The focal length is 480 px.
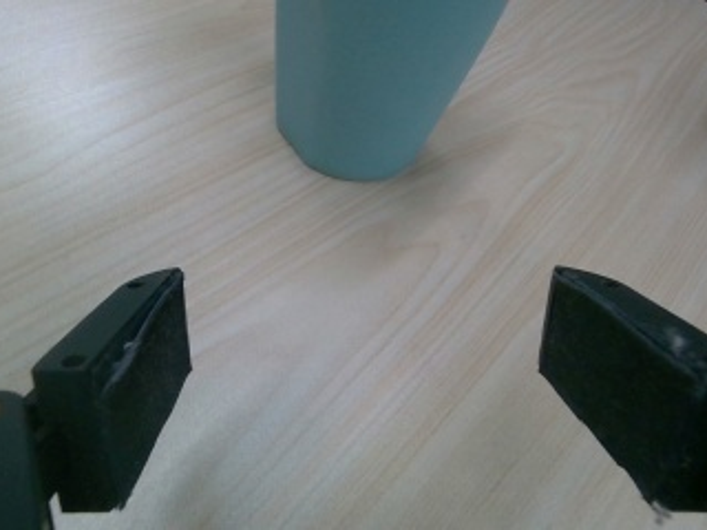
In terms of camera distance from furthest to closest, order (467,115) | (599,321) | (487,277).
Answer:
(467,115) → (487,277) → (599,321)

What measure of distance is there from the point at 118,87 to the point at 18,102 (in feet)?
0.14

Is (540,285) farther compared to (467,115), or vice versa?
(467,115)

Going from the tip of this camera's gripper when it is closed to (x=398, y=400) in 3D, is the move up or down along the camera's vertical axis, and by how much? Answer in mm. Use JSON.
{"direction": "down", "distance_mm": 39}

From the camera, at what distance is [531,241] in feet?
0.74

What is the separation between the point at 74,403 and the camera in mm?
60

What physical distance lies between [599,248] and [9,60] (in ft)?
0.95

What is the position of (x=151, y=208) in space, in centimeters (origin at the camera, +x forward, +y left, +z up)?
(18.4, 8.0, 2.2)

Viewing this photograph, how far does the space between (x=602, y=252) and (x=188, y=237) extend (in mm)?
187

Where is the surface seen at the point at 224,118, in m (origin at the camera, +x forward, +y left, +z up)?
(0.222, 0.061, 0.069)

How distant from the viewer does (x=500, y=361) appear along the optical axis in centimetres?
18.5

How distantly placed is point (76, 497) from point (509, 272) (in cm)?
18.3

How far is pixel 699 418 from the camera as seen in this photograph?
0.07 metres

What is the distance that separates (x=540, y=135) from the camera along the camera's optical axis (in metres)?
0.27

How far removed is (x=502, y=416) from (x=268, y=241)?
0.354 ft

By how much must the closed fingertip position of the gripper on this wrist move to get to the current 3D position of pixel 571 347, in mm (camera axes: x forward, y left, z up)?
(-24, -38, -8)

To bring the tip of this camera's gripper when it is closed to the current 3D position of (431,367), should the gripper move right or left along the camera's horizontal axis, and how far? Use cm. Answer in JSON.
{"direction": "right", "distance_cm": 2.7}

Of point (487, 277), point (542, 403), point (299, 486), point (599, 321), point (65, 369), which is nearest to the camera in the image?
point (65, 369)

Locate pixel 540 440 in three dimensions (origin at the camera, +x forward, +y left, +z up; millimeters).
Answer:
(172, -65, -61)

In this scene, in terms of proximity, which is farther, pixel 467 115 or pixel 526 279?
pixel 467 115

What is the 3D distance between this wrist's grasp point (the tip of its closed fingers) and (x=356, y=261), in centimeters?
8.1

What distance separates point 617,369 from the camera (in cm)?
7.9

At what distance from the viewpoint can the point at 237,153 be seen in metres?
0.21

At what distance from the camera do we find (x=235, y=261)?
180 mm

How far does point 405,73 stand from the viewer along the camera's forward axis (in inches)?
6.60

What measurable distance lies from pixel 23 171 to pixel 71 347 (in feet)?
0.51

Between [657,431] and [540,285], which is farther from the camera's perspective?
[540,285]
